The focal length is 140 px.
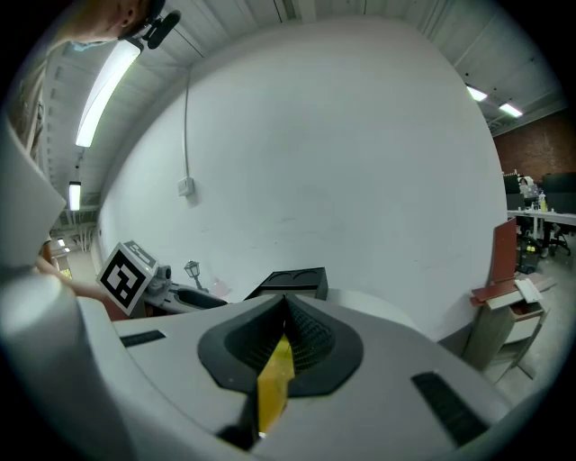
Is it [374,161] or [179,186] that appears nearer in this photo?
[374,161]

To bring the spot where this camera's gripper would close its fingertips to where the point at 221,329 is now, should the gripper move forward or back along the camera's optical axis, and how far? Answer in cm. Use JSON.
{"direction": "back", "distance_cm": 5.3}

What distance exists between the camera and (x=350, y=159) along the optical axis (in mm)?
476

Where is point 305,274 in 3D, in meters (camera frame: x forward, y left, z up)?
(0.435, -0.053, -0.159)

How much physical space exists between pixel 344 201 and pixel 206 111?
92.7 centimetres

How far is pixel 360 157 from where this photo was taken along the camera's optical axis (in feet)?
1.527

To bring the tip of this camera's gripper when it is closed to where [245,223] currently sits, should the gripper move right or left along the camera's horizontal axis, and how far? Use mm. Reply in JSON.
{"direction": "left", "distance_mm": 194}

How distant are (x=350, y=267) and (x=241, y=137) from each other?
766 millimetres

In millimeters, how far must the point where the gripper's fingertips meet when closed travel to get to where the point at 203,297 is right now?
204

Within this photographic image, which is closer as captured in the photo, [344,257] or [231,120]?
[344,257]

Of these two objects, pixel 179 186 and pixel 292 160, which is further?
pixel 179 186

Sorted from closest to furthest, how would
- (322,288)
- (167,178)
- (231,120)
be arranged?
(322,288)
(231,120)
(167,178)

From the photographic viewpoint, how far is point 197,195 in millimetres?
648

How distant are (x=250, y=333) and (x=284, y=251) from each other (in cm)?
51.1

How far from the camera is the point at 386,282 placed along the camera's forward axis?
0.484 m

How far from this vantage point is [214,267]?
665mm

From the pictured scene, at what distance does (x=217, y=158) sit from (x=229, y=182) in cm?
15.4

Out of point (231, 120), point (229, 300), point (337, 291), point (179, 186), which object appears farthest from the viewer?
point (179, 186)

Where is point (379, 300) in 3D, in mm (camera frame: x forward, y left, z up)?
(307, -247, -204)

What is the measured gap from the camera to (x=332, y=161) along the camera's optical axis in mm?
493

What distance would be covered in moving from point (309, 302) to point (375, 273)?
0.546m

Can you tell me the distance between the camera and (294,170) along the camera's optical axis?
1.737 ft

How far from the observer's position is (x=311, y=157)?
50.9 centimetres

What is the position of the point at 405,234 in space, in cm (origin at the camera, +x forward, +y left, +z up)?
(45.2, -46.9, -3.4)

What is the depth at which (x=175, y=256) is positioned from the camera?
735 millimetres

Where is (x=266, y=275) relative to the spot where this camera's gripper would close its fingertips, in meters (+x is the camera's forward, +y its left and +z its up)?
(0.495, 0.097, -0.177)

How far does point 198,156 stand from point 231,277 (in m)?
0.689
